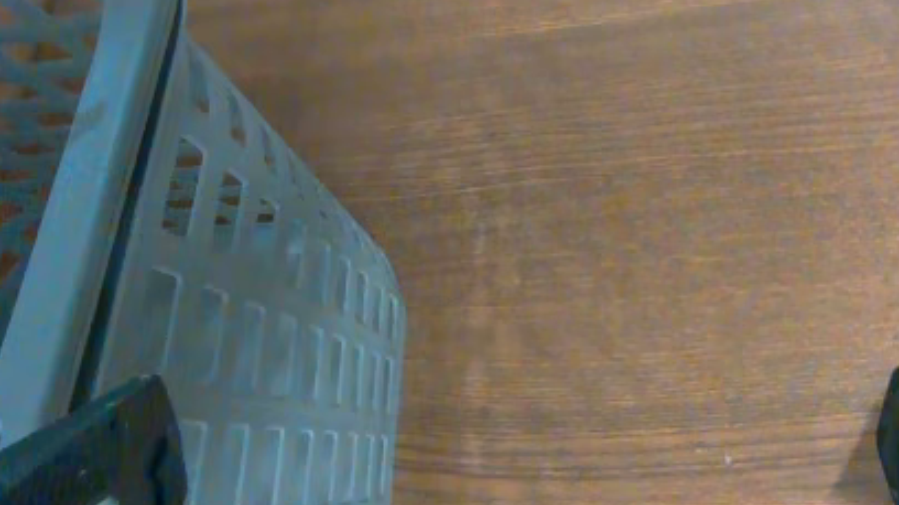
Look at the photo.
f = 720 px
The left/right gap between the gripper fingers and the grey basket @ x=87, y=232 measures 8.8 centimetres left.
The camera depth at the grey basket @ x=87, y=232 is 14.1 centimetres.
